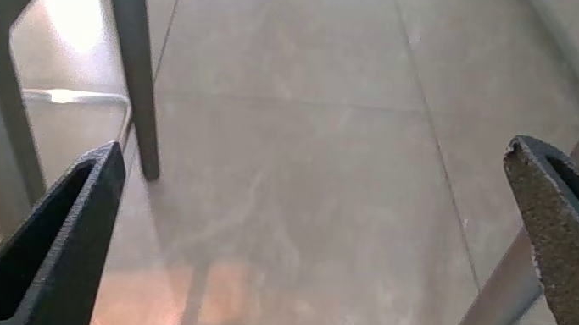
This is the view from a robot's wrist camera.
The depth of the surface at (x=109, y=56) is 120 cm.
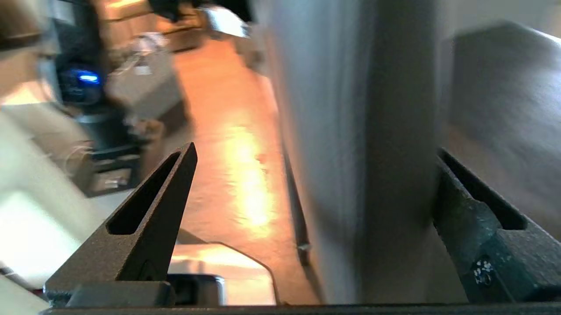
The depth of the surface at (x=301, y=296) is 71 cm.
